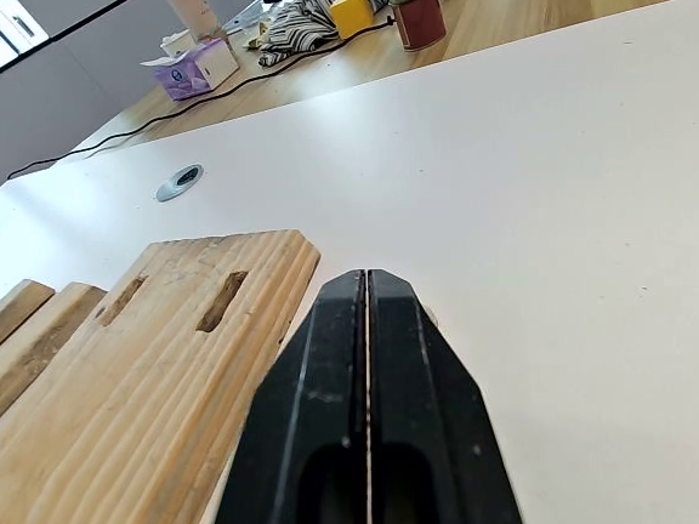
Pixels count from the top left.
Operator: If you stretched a string from the spot at pixel 534,95 straight to the spot at pixel 521,271, how long would it be? (Unit: meters) Round it. Just the number.
Robot: 0.16
Operator: Could you work out the distance between the spot at pixel 138,203 and the spot at pixel 163,442? (Unit: meters) Round it. Just the number.
Robot: 0.36
Operator: does the camera sit more than 0.63m from the spot at pixel 138,203
Write 1 for yes and 0 for no.
Robot: 0
Operator: Which is closer to the camera if you compare the spot at pixel 163,442 and the spot at pixel 488,258?
Robot: spot at pixel 163,442
Operator: How far into the scene is the spot at pixel 521,271, counting from the camera? (Unit: meters) Round it. Just the number.
Robot: 0.17
Operator: Tell me how far into the scene the spot at pixel 160,263 sits, measured from the camera. (Unit: meters) Round it. Just the number.
Robot: 0.25
